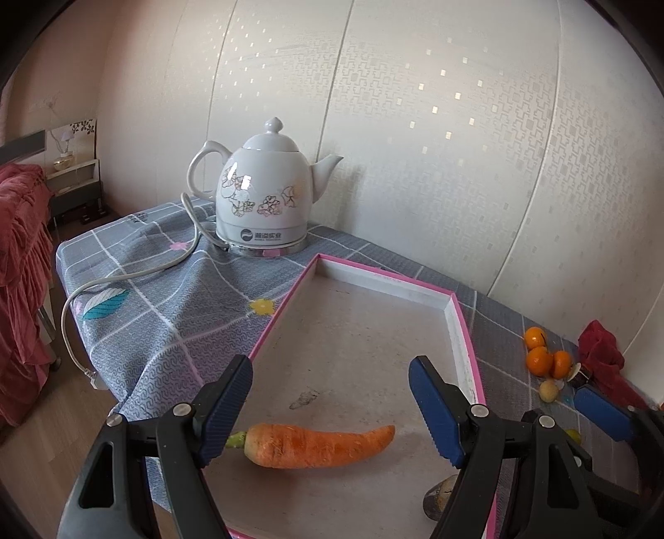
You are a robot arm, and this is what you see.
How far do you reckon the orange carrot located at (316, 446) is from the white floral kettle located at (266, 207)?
28.3cm.
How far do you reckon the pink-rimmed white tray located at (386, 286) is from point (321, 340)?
12.8cm.
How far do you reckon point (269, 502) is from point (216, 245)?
34.1cm.
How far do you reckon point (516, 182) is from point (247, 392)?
44.4cm.
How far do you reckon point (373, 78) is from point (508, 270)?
41.5cm.
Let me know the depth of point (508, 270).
36.4cm.
